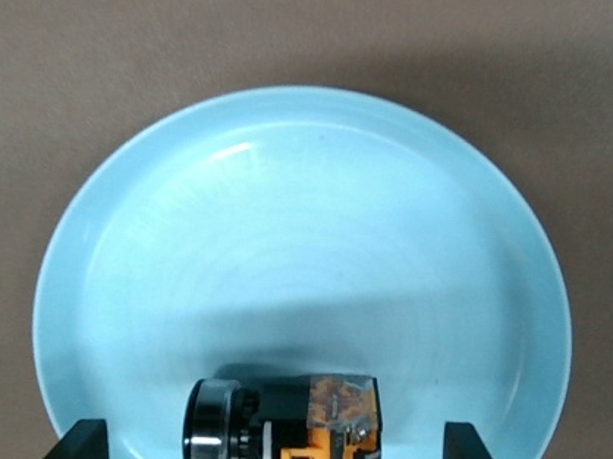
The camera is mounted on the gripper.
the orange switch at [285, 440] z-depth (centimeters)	18
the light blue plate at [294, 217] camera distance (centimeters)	20
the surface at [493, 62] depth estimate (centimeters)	19
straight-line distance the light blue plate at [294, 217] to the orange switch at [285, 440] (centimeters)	7
